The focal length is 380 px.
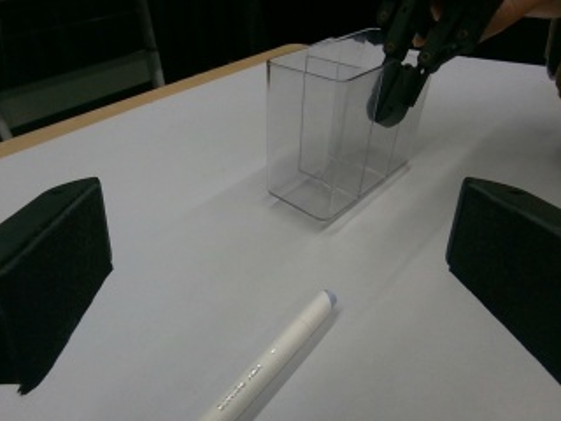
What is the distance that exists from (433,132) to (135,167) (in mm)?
309

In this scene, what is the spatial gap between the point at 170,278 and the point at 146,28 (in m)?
1.849

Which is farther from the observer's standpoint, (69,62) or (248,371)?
(69,62)

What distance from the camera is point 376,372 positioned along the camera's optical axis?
0.196 m

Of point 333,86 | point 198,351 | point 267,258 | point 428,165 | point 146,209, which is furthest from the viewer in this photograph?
point 428,165

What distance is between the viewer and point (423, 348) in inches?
8.15

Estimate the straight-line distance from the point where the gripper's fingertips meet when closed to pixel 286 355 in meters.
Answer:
0.110

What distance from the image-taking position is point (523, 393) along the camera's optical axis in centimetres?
18.7

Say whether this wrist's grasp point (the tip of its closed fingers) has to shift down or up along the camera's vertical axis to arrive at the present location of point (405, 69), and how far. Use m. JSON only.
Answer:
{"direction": "up", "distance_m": 0.094}

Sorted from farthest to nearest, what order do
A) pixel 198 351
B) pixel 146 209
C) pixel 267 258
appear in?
1. pixel 146 209
2. pixel 267 258
3. pixel 198 351

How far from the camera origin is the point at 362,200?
0.316 meters

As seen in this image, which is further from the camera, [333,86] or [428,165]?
[428,165]

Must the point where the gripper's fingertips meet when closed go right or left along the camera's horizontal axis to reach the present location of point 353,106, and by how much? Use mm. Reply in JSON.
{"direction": "right", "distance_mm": 45}

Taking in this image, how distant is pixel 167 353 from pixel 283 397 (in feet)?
0.223

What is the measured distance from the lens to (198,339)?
0.213 metres

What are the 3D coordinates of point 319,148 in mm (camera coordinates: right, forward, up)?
(25, 254, 41)

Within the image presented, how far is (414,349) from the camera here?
0.206m

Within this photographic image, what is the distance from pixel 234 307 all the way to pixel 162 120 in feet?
1.020

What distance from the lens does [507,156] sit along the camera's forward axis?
36.2cm

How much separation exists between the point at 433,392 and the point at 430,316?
4.6cm

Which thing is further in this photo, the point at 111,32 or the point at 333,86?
the point at 111,32

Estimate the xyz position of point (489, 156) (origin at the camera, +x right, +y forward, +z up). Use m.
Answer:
(0.191, 0.363, 0.049)

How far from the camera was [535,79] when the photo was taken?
1.705 feet

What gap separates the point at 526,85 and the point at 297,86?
1.329 feet

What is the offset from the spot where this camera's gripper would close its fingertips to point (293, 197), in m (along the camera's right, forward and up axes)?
(0.008, 0.181, 0.012)

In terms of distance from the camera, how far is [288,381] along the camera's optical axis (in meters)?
0.192

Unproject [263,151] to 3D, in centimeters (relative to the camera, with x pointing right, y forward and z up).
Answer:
(-1.8, 39.0, 6.0)
